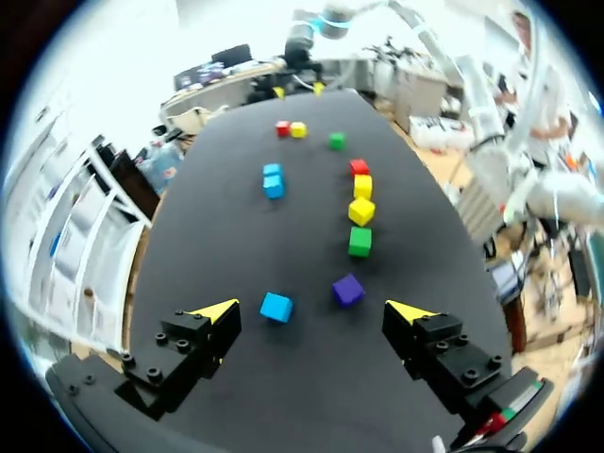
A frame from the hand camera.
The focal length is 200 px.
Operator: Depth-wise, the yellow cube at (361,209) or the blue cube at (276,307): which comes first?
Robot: the blue cube
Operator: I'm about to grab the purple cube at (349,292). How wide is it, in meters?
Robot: 0.03 meters
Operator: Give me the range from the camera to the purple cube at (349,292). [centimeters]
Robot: 23 centimeters
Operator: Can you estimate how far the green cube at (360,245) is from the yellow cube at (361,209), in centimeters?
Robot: 7 centimeters
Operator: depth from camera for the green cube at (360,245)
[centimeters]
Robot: 27 centimeters
